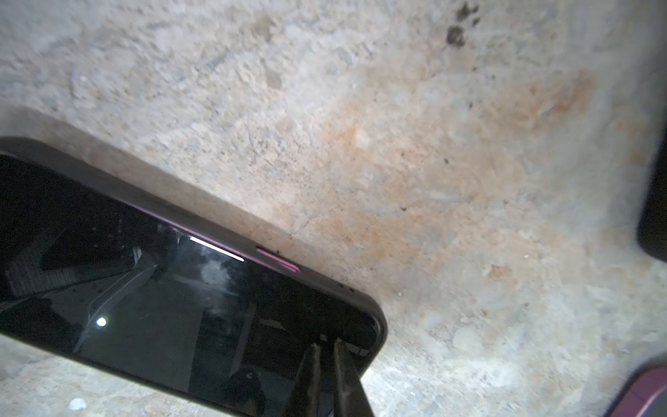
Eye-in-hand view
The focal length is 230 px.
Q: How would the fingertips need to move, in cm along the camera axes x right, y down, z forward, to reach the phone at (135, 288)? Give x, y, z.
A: (-6.6, -2.9, -1.0)
